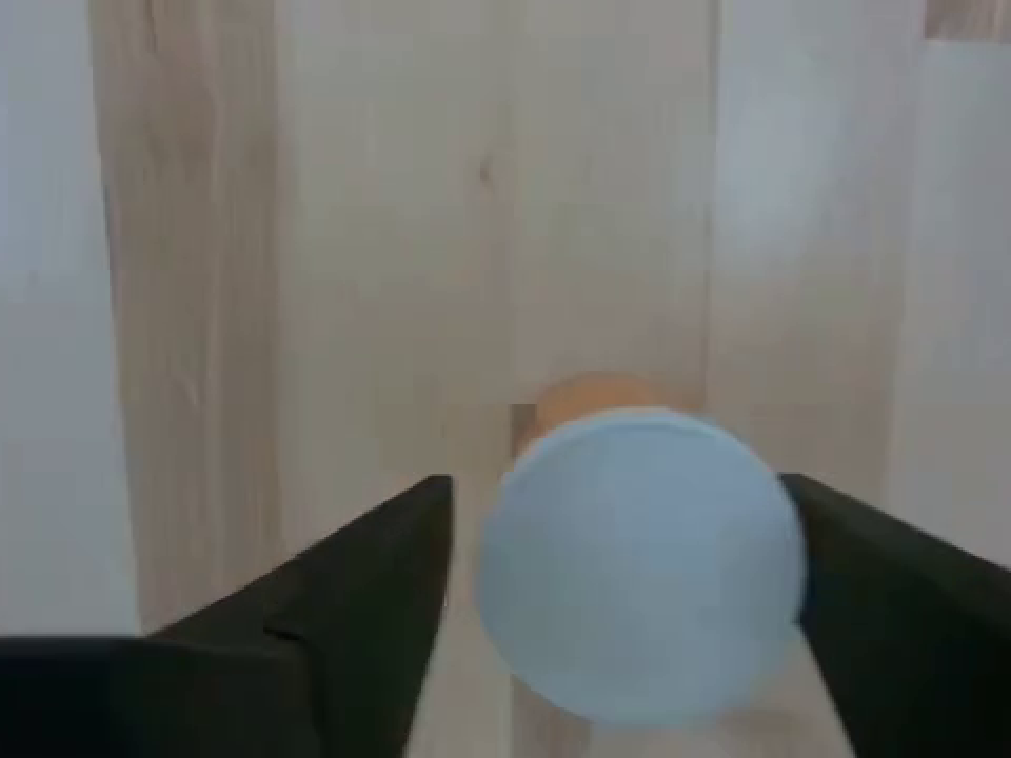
[INFO] the cap aperture needed: 4.4 centimeters
[INFO] the cap observed depth: 9.1 centimeters
